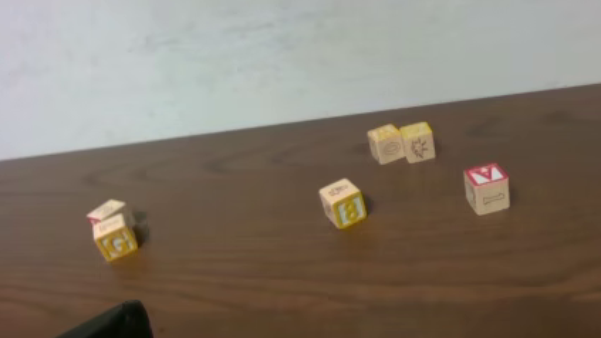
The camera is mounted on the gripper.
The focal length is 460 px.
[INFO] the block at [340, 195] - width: 36 mm.
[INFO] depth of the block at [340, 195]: 409 mm.
